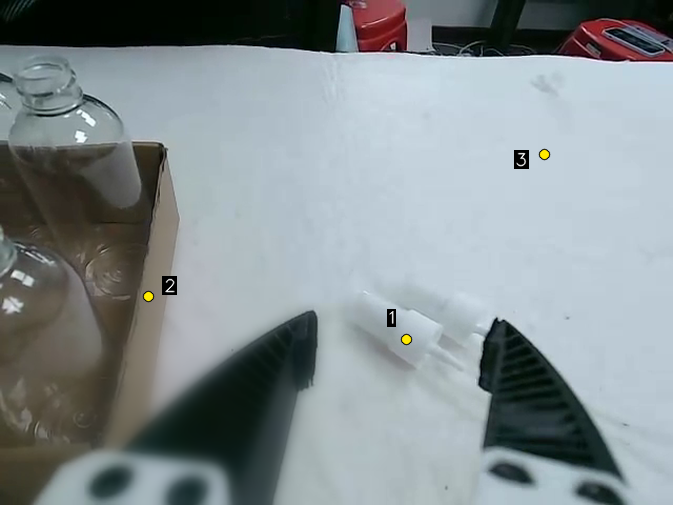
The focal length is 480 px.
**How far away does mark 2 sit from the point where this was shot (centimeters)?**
19.8

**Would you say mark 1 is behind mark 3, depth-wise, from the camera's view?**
nope

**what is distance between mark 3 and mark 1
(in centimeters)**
20.0

